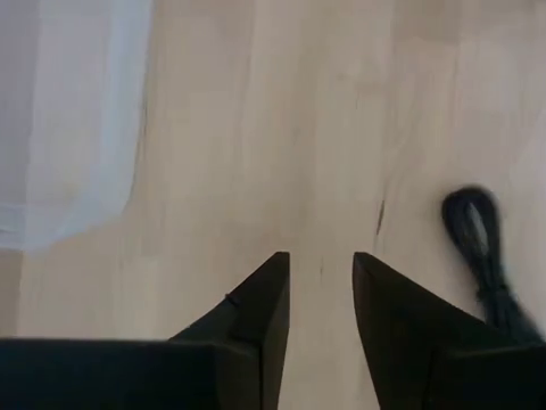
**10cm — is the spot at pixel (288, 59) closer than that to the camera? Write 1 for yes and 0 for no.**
0

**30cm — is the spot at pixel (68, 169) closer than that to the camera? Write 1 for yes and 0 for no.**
1

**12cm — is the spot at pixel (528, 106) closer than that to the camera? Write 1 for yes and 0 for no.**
0

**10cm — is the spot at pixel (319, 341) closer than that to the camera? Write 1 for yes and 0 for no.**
0

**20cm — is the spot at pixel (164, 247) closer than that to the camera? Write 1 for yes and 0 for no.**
0

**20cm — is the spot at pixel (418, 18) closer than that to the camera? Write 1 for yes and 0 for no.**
0

